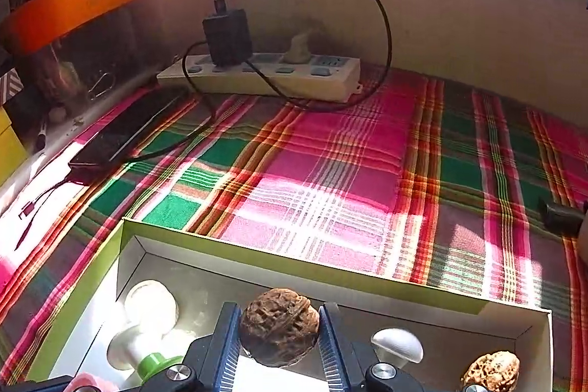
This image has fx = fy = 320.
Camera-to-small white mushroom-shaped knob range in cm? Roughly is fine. Approximately 12 cm
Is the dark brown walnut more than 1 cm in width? Yes
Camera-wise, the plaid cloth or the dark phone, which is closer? The plaid cloth
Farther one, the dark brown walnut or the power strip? The power strip
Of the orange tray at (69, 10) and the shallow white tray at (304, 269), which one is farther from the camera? The orange tray
